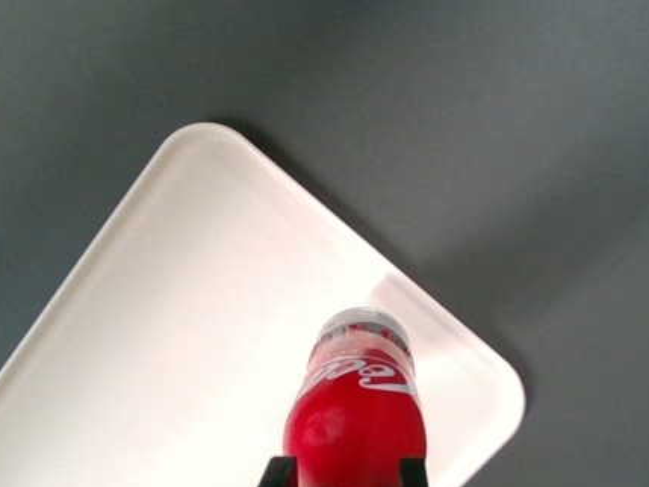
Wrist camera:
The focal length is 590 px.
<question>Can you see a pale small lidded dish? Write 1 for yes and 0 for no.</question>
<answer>0</answer>
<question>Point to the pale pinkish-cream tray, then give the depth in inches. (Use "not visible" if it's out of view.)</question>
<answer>(x=141, y=395), 14.6 inches</answer>
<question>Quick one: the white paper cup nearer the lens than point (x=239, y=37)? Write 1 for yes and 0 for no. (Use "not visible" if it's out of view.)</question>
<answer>not visible</answer>
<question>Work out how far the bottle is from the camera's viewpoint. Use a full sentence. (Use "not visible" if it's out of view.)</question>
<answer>The distance between the lens and the bottle is 6.4 inches.</answer>
